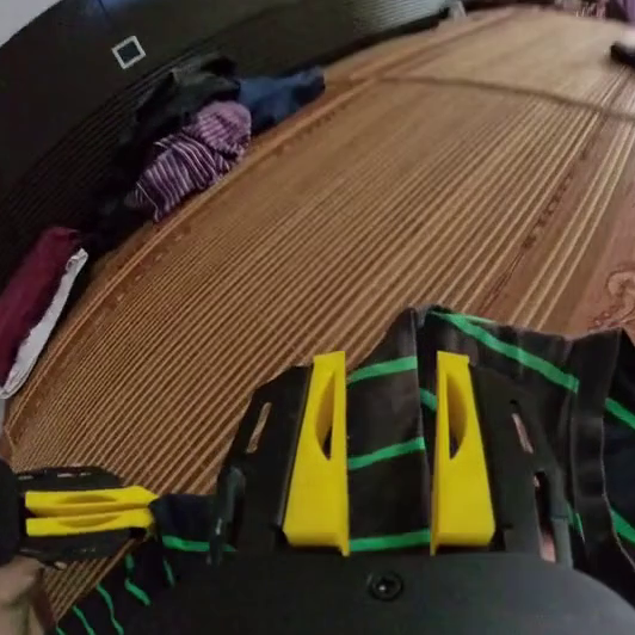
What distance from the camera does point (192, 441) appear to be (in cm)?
36.9

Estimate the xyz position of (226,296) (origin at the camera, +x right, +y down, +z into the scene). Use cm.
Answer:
(-13.2, -3.0, 48.3)

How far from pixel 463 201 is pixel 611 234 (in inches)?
7.85

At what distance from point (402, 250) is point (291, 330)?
6.55 inches

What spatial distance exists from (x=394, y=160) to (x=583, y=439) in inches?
19.24

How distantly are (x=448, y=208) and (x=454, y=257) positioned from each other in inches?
3.55

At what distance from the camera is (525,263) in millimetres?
319

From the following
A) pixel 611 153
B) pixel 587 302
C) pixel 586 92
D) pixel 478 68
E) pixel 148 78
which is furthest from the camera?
pixel 148 78

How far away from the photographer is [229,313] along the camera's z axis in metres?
0.46

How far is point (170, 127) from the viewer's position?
29.73 inches

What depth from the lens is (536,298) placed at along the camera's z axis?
0.961 feet

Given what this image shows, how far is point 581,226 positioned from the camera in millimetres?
311

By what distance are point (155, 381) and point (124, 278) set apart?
30.8 centimetres

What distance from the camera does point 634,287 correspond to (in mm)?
246

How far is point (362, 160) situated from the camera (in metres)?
0.55

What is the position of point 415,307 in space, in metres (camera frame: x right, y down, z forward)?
(0.102, -0.011, 0.341)

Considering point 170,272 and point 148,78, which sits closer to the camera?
point 170,272

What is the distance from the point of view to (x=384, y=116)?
0.63m

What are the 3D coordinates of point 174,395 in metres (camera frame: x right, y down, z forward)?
(-0.190, 0.100, 0.423)

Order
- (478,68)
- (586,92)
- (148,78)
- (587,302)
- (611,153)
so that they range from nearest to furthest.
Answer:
(587,302) → (611,153) → (586,92) → (478,68) → (148,78)

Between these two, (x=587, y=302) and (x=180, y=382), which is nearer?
(x=587, y=302)

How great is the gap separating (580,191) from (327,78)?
956 mm
